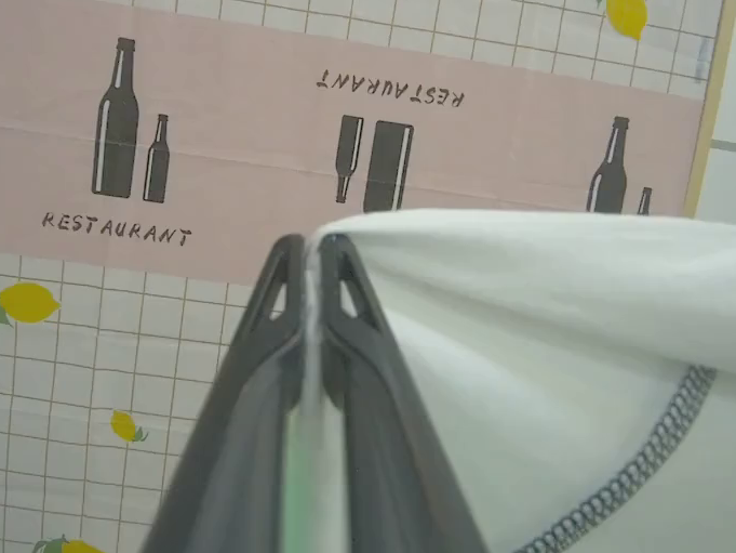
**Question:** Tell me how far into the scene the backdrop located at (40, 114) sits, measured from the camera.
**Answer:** About 558 mm.

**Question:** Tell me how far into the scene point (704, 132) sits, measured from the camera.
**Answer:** About 703 mm.

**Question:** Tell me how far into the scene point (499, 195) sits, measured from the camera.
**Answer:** About 678 mm.

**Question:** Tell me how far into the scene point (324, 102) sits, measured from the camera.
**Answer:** About 617 mm.

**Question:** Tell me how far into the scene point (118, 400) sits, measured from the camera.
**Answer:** About 655 mm.

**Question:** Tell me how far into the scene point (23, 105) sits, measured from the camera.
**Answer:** About 552 mm.

